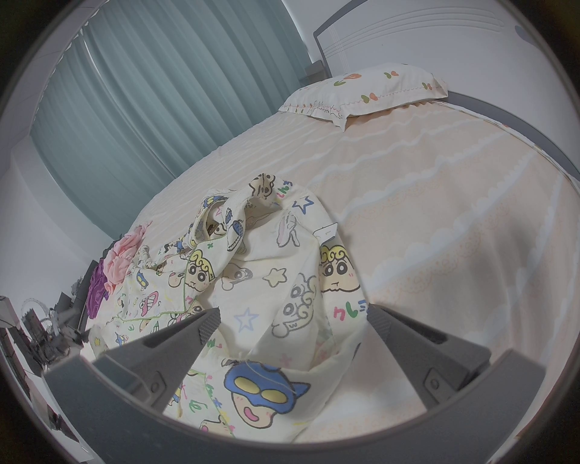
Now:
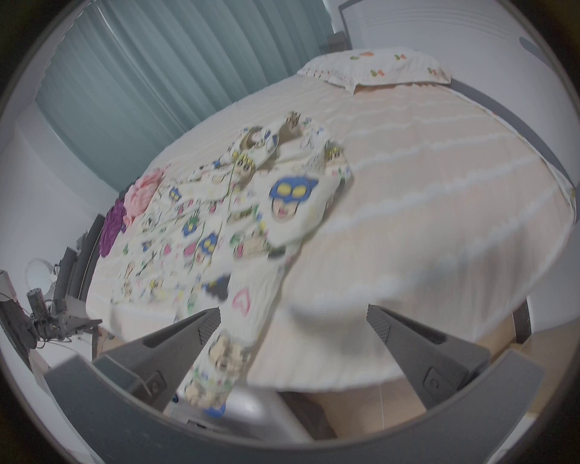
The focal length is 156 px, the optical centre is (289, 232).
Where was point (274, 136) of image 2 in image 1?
[235, 222]
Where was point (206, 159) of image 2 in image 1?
[175, 231]
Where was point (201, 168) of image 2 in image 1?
[166, 247]
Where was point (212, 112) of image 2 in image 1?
[198, 159]
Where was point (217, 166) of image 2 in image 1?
[180, 250]
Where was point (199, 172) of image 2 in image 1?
[163, 255]
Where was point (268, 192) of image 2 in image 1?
[219, 375]
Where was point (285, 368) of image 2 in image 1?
out of view
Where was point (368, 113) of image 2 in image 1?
[372, 157]
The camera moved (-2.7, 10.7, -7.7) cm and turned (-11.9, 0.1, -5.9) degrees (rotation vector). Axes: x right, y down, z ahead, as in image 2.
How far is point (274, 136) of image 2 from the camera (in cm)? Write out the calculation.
Match in image 1: (235, 222)
Lens distortion: too large to triangulate
Depth by eye ≈ 22.9 cm
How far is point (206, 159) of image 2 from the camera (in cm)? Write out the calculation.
Match in image 1: (175, 231)
Lens distortion: too large to triangulate
Depth by eye ≈ 40.1 cm
